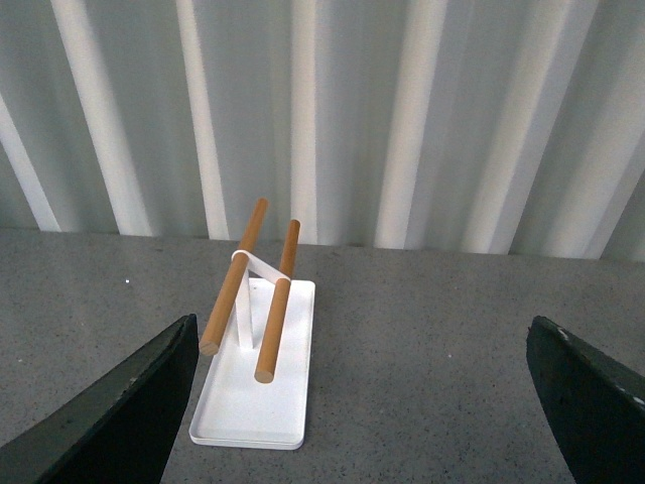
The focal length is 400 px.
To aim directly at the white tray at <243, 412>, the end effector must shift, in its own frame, down.
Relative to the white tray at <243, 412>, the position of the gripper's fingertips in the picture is higher.
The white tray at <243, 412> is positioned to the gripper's left.
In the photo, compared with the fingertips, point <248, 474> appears lower.
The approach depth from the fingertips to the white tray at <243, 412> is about 189 mm.
